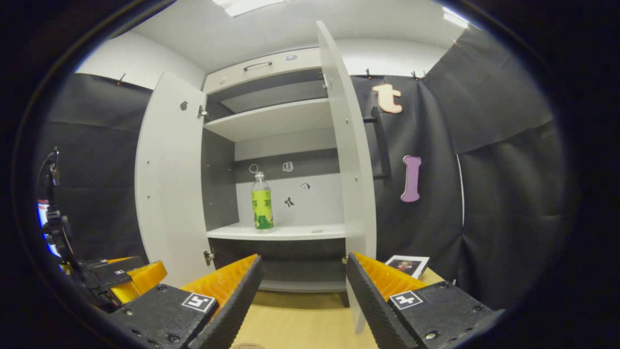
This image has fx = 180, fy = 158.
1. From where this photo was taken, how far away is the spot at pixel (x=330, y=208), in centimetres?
75.0 cm
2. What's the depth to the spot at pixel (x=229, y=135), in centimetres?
72.7 cm
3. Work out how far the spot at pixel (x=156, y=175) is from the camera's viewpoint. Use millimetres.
351 mm
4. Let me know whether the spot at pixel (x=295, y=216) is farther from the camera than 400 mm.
yes
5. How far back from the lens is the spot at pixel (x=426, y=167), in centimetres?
86.7 cm
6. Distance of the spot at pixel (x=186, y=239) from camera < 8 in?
no
